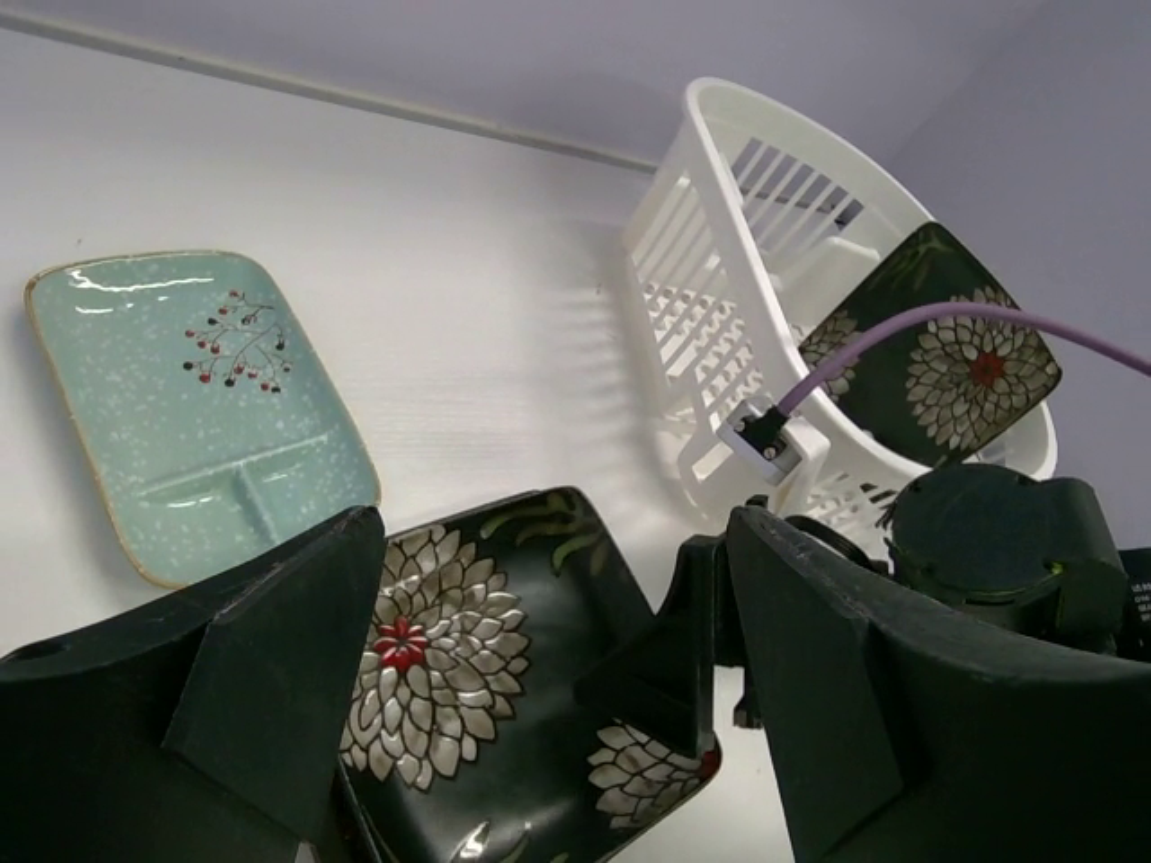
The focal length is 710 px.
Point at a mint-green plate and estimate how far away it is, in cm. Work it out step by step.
Position in the image: (182, 398)
Edges: (81, 443), (311, 345)
Apparent size = sqrt((311 - 81)^2 + (443 - 345)^2) = 250 px
Real size: about 13.3 cm
Distance = focal length * real size / apparent size = 710 * 13.3 / 250 = 37.8 cm
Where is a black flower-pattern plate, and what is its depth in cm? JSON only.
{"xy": [452, 667], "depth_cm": 37.1}
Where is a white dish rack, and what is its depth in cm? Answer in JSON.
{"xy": [720, 236], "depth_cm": 48.4}
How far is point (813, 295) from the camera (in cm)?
73.3
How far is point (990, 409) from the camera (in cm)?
55.0
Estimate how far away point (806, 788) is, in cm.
10.1
